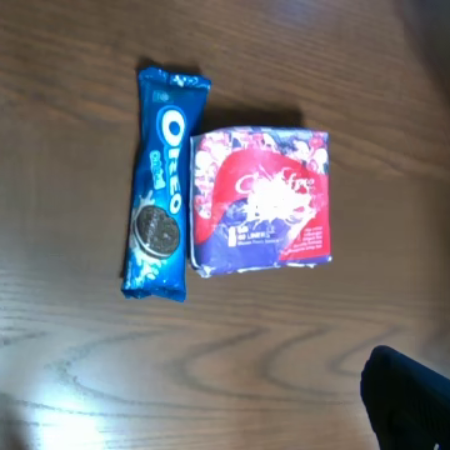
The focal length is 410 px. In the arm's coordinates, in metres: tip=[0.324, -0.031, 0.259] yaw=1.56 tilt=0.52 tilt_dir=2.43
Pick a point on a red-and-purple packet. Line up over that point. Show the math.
Red-and-purple packet: pixel (259, 166)
Going straight down, the gripper lands at: (57, 244)
Offset right in the picture ~ 0.157 m
Offset up in the picture ~ 0.067 m
Picture right, in the arm's axes = (cos(yaw), sin(yaw)) = (cos(1.56), sin(1.56)) = (0.011, 1.000)
Picture up, in the arm's axes = (-sin(yaw), cos(yaw)) = (-1.000, 0.011)
Move = offset right * picture right + offset up * picture up = 0.157 * (0.011, 1.000) + 0.067 * (-1.000, 0.011) = (-0.065, 0.158) m
Target = tip + move = (0.324, -0.031) + (-0.065, 0.158) = (0.259, 0.127) m
Distance to move = sqrt((-0.065)**2 + 0.158**2) = 0.171 m
Lined up already (within 0.02 m)? 0.171 >= 0.02, so no
